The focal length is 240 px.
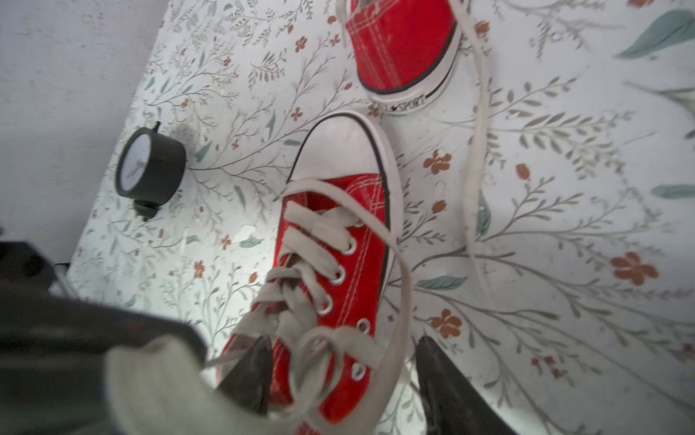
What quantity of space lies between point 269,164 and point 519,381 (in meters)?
0.240

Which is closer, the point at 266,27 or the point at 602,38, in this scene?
the point at 602,38

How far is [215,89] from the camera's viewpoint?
1.060ft

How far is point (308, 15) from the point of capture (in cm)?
26.4

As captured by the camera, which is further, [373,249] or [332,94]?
[332,94]

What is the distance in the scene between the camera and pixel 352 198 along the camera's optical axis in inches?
5.88

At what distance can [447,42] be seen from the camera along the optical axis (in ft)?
0.491

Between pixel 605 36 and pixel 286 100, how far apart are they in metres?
0.238

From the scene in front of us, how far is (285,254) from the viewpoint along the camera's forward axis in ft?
0.464

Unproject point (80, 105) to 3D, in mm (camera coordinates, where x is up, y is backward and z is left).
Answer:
(183, -444, 485)

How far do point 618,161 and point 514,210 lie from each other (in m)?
0.050

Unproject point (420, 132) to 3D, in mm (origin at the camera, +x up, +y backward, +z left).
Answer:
(54, -177, -55)

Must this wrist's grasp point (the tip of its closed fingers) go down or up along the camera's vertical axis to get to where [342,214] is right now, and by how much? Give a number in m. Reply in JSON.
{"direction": "up", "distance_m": 0.050}

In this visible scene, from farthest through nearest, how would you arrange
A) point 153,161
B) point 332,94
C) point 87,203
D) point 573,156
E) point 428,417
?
point 87,203 > point 153,161 > point 332,94 > point 573,156 > point 428,417

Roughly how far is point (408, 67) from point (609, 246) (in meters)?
0.136

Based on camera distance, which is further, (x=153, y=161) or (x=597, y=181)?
(x=153, y=161)

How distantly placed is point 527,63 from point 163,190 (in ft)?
1.241

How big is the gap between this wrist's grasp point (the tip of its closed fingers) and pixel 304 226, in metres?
0.069

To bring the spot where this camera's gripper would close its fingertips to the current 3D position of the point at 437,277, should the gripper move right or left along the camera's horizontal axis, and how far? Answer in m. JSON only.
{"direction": "right", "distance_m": 0.057}

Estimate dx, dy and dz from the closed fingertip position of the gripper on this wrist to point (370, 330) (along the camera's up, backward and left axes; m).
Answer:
(-0.006, -0.031, -0.013)

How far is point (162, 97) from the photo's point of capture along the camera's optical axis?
15.63 inches

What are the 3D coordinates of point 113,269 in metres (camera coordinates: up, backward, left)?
(-0.077, -0.352, 0.335)

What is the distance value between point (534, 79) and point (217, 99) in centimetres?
33.3

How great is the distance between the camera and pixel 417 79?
0.153 m

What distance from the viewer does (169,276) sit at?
0.285m

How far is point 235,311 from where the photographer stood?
22.5 centimetres

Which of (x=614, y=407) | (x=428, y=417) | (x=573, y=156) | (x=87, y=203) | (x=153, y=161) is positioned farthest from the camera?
(x=87, y=203)
